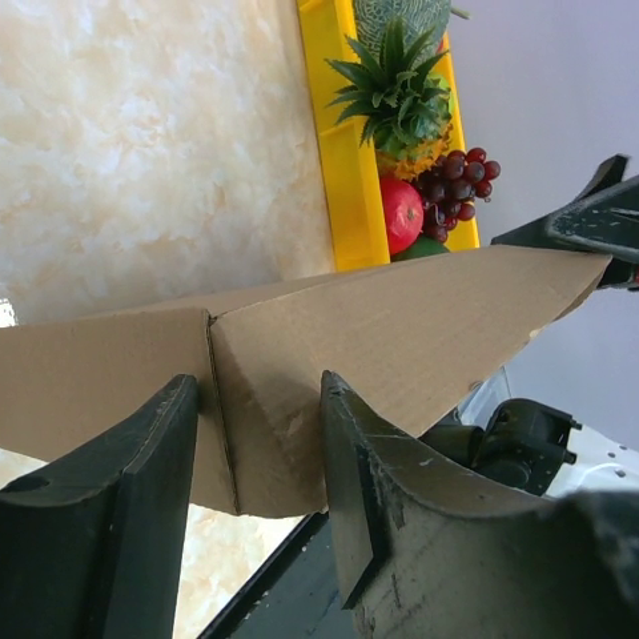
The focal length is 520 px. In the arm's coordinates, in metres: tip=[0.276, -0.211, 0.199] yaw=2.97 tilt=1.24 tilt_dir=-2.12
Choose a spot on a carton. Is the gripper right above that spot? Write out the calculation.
Carton: at (416, 332)
Where the gripper would land: (256, 387)
Error right in the picture ≈ 0.074 m
Error up in the picture ≈ 0.025 m
Picture right, in the arm's axes = (cos(yaw), sin(yaw)) = (cos(2.97), sin(2.97)) = (-0.985, 0.171)
Picture up, in the arm's axes = (-sin(yaw), cos(yaw)) = (-0.171, -0.985)
Move = error right × picture right + error up × picture up = 0.074 × (-0.985, 0.171) + 0.025 × (-0.171, -0.985) = (-0.077, -0.012) m
Target = tip + move = (0.276, -0.211) + (-0.077, -0.012) = (0.199, -0.223) m
Distance to move = √((-0.077)² + (-0.012)²) = 0.078 m
Lined up (within 0.02 m)? 0.078 ≥ 0.02, so no
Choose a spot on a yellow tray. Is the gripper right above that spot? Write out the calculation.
Yellow tray: at (350, 180)
Where the gripper would land: (256, 387)
Error right in the picture ≈ 0.277 m
Error up in the picture ≈ 0.216 m
Picture right, in the arm's axes = (cos(yaw), sin(yaw)) = (cos(2.97), sin(2.97)) = (-0.985, 0.171)
Picture up, in the arm's axes = (-sin(yaw), cos(yaw)) = (-0.171, -0.985)
Move = error right × picture right + error up × picture up = 0.277 × (-0.985, 0.171) + 0.216 × (-0.171, -0.985) = (-0.310, -0.165) m
Target = tip + move = (0.276, -0.211) + (-0.310, -0.165) = (-0.034, -0.376) m
Distance to move = √((-0.310)² + (-0.165)²) = 0.351 m
Lined up (within 0.02 m)? 0.351 ≥ 0.02, so no
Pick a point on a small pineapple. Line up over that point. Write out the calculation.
Small pineapple: at (404, 100)
Where the gripper would land: (256, 387)
Error right in the picture ≈ 0.250 m
Error up in the picture ≈ 0.252 m
Picture right, in the arm's axes = (cos(yaw), sin(yaw)) = (cos(2.97), sin(2.97)) = (-0.985, 0.171)
Picture up, in the arm's axes = (-sin(yaw), cos(yaw)) = (-0.171, -0.985)
Move = error right × picture right + error up × picture up = 0.250 × (-0.985, 0.171) + 0.252 × (-0.171, -0.985) = (-0.289, -0.205) m
Target = tip + move = (0.276, -0.211) + (-0.289, -0.205) = (-0.013, -0.416) m
Distance to move = √((-0.289)² + (-0.205)²) = 0.354 m
Lined up already (within 0.02 m)? 0.354 ≥ 0.02, so no
